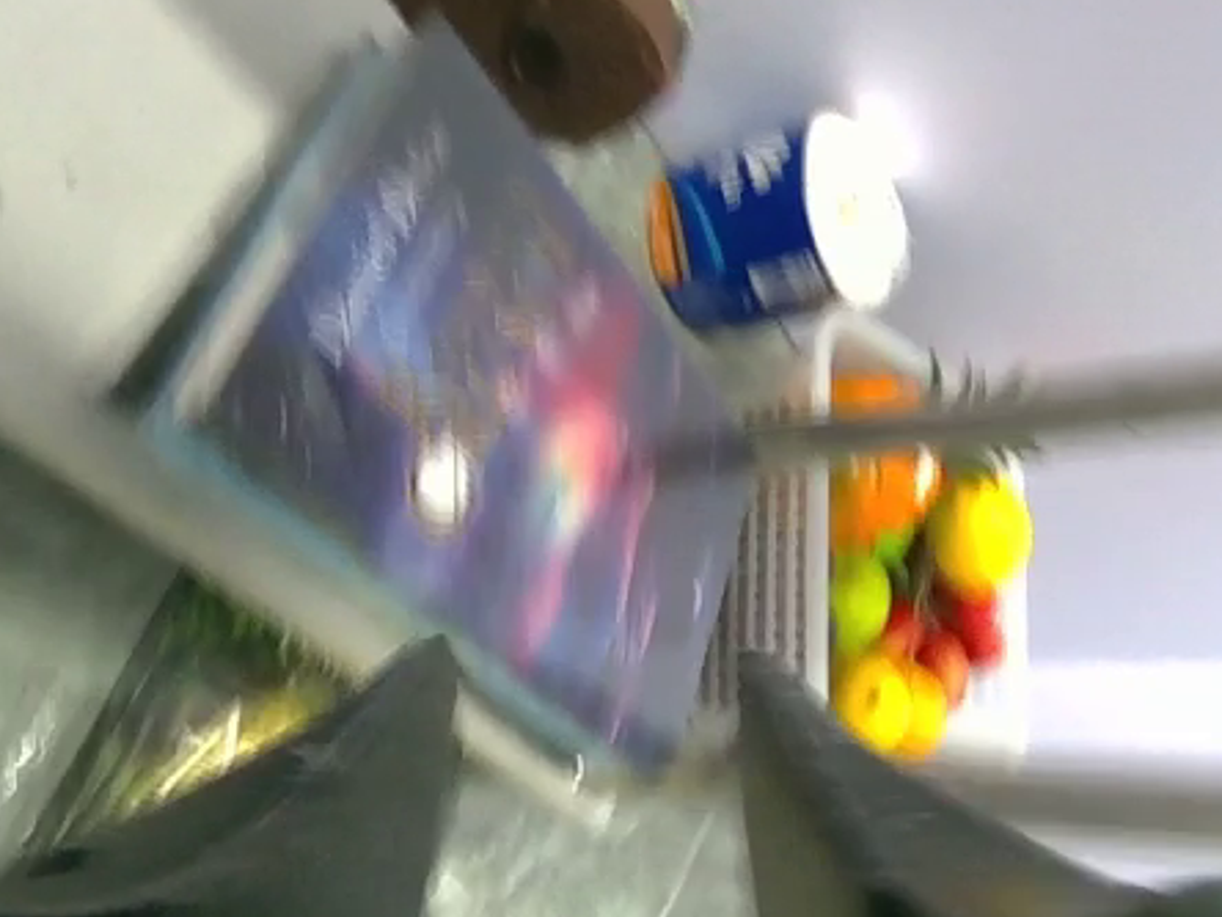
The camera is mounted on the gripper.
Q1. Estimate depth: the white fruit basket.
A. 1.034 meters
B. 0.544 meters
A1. B

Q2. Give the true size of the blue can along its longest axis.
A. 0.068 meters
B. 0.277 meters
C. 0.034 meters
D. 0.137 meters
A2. D

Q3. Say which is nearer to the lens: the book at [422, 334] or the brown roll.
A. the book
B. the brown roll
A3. A

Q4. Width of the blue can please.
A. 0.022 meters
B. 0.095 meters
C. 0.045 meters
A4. B

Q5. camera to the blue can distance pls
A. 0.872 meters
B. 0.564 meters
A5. B

